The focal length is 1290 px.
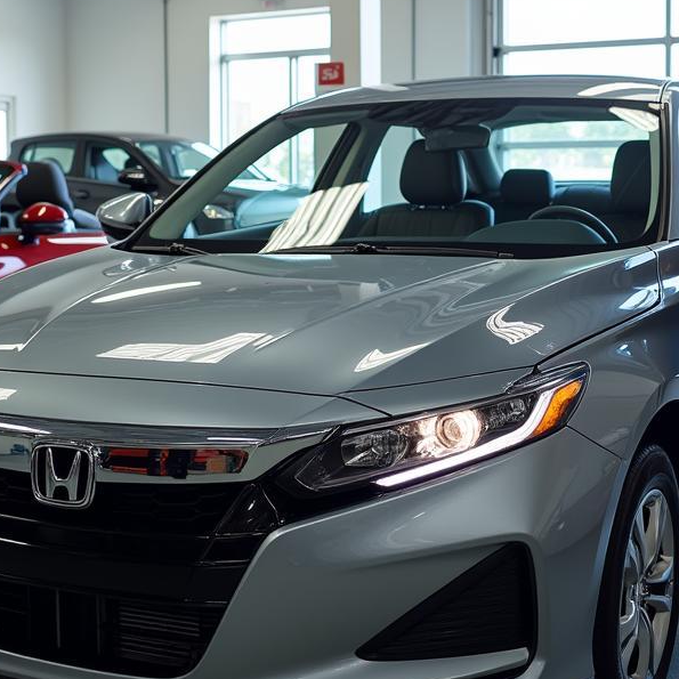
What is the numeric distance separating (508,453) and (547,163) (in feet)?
5.38

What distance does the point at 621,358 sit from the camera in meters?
2.38

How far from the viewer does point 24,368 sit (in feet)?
7.56

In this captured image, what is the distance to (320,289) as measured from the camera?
8.35 feet

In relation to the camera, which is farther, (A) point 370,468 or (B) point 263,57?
(B) point 263,57

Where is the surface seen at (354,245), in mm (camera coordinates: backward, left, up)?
(-2978, -34, 216)

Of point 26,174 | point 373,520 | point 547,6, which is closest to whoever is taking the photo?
point 373,520

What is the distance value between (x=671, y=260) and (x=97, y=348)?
127 cm

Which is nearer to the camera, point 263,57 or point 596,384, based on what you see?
point 596,384

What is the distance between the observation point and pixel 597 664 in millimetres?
2328

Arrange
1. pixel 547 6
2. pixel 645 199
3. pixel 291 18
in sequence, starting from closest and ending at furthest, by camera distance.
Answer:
1. pixel 645 199
2. pixel 547 6
3. pixel 291 18

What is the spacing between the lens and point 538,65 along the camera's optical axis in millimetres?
11800

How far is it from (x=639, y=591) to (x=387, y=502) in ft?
2.41

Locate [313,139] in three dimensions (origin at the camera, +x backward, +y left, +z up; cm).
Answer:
(-373, 8, 58)

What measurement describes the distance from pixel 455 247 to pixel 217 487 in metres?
1.01

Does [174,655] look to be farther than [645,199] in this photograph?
No

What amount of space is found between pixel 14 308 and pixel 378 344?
0.87m

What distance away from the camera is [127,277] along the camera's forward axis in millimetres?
2816

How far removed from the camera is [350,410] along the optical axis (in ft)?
6.74

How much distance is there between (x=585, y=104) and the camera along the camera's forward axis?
317 centimetres

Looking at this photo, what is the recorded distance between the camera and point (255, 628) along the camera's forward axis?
2.04 metres

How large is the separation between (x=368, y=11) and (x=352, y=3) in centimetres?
13

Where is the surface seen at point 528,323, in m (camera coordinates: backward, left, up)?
(-2.29, -0.34, 0.03)
